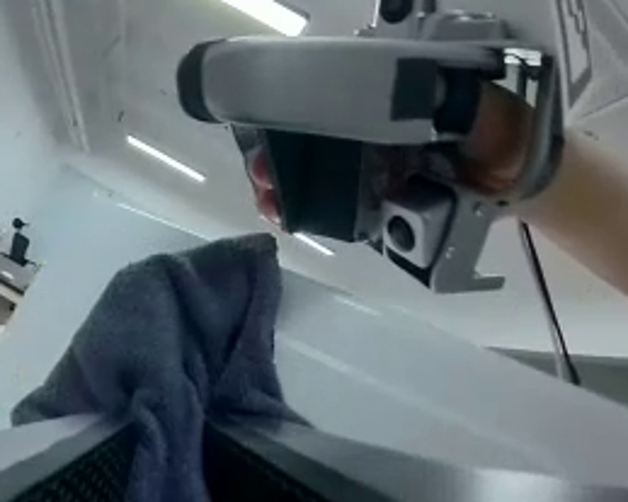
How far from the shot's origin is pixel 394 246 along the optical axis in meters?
0.19

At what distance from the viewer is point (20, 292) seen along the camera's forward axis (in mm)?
1272

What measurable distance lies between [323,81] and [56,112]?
550.6 cm

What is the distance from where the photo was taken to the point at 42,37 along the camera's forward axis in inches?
95.10

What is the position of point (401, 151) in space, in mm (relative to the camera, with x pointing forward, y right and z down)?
(176, 42, -45)

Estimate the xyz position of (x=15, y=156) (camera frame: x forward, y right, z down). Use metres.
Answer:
(3.451, -3.624, -1.234)

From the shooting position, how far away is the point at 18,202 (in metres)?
4.05

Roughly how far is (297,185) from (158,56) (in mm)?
4604

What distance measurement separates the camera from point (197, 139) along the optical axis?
203.96 inches

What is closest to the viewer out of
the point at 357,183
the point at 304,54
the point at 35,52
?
the point at 304,54

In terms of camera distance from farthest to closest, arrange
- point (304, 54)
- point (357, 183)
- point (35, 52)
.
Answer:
point (35, 52)
point (357, 183)
point (304, 54)

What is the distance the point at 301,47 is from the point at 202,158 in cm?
599.1

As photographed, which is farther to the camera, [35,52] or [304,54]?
[35,52]

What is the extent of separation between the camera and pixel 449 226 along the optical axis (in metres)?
0.17

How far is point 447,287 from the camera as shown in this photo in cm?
18.7

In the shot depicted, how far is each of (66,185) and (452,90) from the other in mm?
5875

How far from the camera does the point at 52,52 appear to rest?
2598 mm

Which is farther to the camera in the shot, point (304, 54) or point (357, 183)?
point (357, 183)

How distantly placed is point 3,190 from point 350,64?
524.4 cm

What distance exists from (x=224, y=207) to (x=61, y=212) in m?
2.60

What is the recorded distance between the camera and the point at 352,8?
2692 mm

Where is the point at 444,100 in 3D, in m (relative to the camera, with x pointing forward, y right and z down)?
(0.135, 0.050, -0.053)
